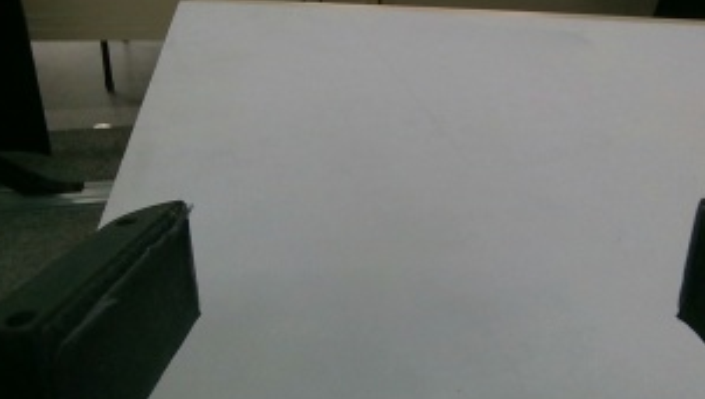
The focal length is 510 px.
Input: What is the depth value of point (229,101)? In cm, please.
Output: 28.0 cm
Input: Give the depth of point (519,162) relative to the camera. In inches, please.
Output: 9.8 in
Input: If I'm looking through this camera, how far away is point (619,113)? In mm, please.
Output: 303 mm
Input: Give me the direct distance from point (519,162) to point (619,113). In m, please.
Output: 0.104 m
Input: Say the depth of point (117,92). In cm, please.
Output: 167.0 cm
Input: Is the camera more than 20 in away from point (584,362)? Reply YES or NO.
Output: NO
